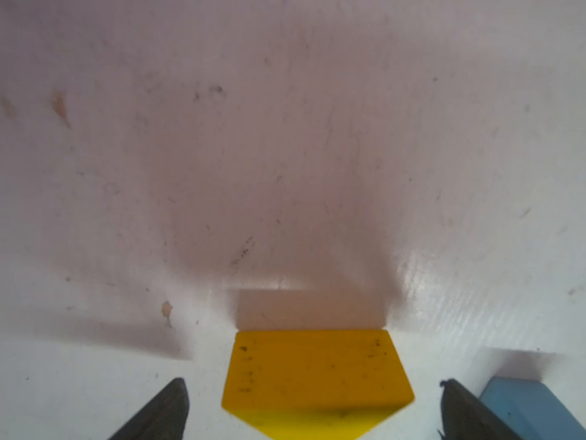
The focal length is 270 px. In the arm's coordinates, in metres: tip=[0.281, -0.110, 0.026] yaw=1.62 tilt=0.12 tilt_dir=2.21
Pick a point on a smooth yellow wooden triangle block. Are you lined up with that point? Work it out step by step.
Smooth yellow wooden triangle block: pixel (311, 371)
Spot straight below the gripper: (310, 394)
Offset right in the picture ~ 0.000 m
Offset up in the picture ~ 0.012 m
Picture right, in the arm's axes = (cos(yaw), sin(yaw)) = (cos(1.62), sin(1.62)) = (-0.049, 0.999)
Picture up, in the arm's axes = (-sin(yaw), cos(yaw)) = (-0.999, -0.049)
Move = offset right * picture right + offset up * picture up = 0.000 * (-0.049, 0.999) + 0.012 * (-0.999, -0.049) = (-0.012, -0.001) m
Target = tip + move = (0.281, -0.110) + (-0.012, -0.001) = (0.269, -0.111) m
Length of the move = sqrt((-0.012)**2 + (-0.001)**2) = 0.012 m
Lined up (within 0.02 m)? 0.012 < 0.02, so yes
